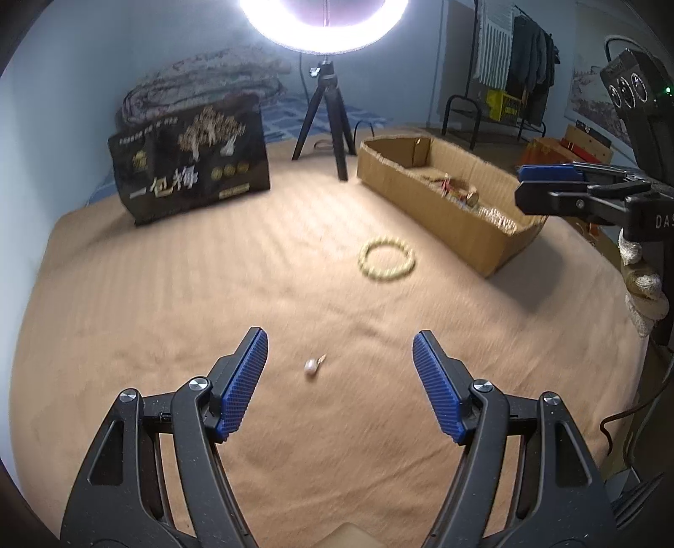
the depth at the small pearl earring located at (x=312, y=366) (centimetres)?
From where the picture was taken, the small pearl earring located at (x=312, y=366) is about 17.9 cm away.

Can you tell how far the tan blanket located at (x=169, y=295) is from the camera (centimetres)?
The depth of the tan blanket located at (x=169, y=295) is 22.2 cm.

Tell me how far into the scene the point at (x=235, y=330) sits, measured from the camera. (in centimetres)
In camera coordinates, the point at (x=235, y=330) has a depth of 20.0 cm.

